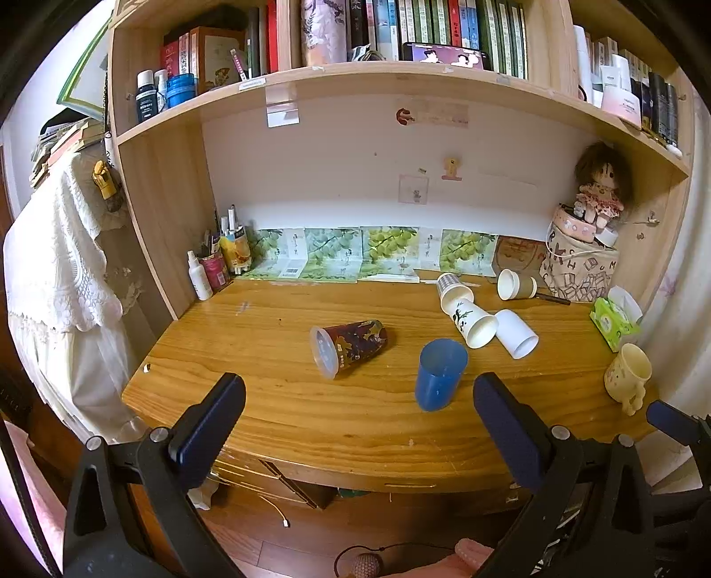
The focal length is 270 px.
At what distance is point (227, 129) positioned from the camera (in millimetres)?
560

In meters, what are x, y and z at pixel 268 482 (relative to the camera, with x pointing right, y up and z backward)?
(-0.207, -0.431, -0.506)

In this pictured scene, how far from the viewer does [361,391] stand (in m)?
0.42

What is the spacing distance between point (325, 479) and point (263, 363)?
233 millimetres

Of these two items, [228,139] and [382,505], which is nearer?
[228,139]

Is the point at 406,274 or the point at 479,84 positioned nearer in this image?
the point at 479,84

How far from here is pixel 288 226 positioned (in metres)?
0.72

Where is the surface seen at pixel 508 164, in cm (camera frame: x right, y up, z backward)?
(36.6, 32.0, -53.2)

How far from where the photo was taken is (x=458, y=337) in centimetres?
50.2

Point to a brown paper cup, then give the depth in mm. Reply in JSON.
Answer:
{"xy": [516, 284], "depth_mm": 543}

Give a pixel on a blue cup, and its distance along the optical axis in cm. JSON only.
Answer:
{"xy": [440, 375], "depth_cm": 31.8}

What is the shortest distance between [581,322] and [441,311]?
37.6 centimetres

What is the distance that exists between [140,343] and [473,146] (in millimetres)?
952

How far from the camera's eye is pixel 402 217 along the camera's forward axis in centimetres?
66.1

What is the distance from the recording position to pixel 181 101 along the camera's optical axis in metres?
0.33

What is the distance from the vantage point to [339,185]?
632 millimetres

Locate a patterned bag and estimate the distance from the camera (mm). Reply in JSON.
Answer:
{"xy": [585, 248], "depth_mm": 474}

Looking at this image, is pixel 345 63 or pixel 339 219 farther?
pixel 339 219

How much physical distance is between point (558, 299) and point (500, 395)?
66.3cm

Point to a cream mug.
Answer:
(627, 375)

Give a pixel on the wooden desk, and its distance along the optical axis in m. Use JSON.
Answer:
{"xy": [275, 400], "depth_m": 0.405}

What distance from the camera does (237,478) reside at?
1.909ft

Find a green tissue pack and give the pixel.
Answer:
(615,318)
